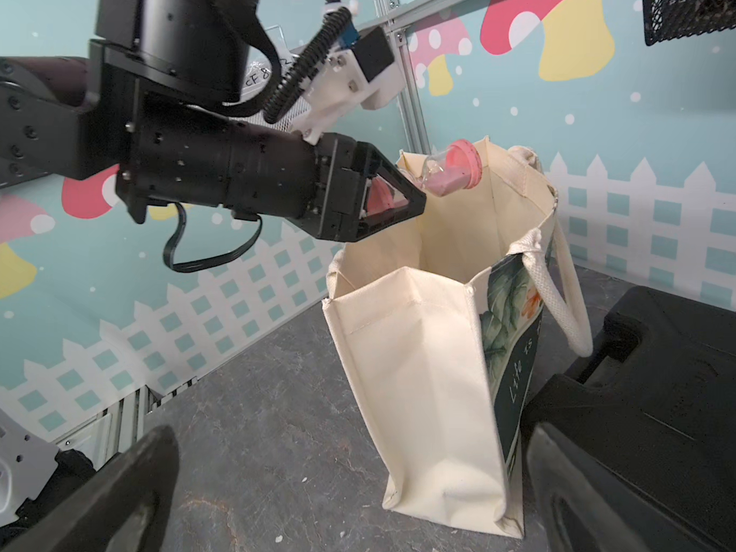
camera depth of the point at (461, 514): 36.0 cm
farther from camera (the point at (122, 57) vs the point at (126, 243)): the point at (126, 243)
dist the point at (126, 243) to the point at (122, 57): 52.9 cm
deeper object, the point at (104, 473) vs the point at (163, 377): the point at (163, 377)
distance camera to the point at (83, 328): 61.4 cm
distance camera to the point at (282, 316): 80.7 cm
